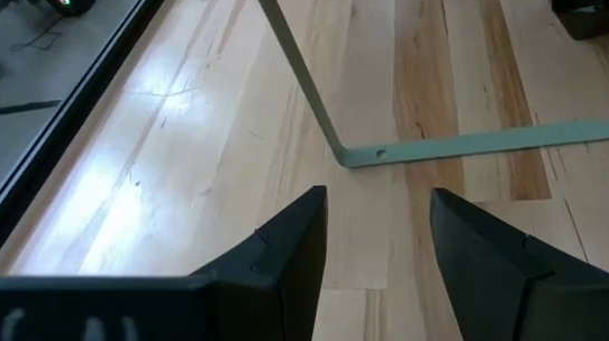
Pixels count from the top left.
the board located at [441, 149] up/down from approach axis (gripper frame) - 2.9 cm down
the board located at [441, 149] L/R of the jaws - right
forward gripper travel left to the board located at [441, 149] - 12.4 cm
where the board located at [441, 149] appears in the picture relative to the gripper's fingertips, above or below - above
